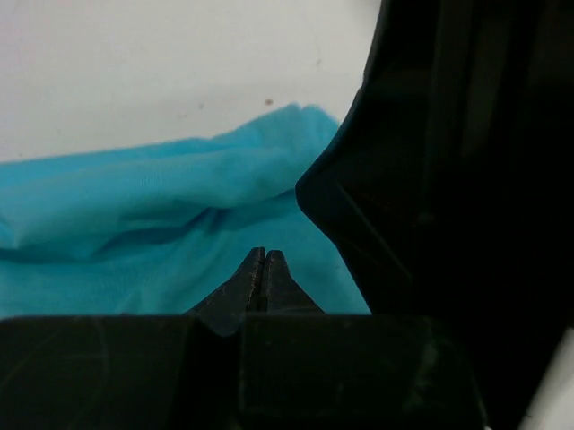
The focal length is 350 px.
### Say how much deeper pixel (x=357, y=87) sits than pixel (x=175, y=96).
55 millimetres

### Say how much deeper pixel (x=332, y=188) sits than pixel (x=293, y=338).
76 millimetres

### Say how much deeper pixel (x=338, y=203) sits than pixel (x=409, y=91).
46 millimetres

### Pixel (x=275, y=64) is how far from the camera?
331 millimetres

### Give an estimate of the distance between pixel (x=338, y=203) and pixel (x=175, y=96).
227 millimetres

### What's the 3D distance pixel (x=332, y=188) to pixel (x=409, y=91)?
48 millimetres

### I'd like to know the distance between pixel (x=293, y=338) and pixel (x=357, y=87).
347 millimetres

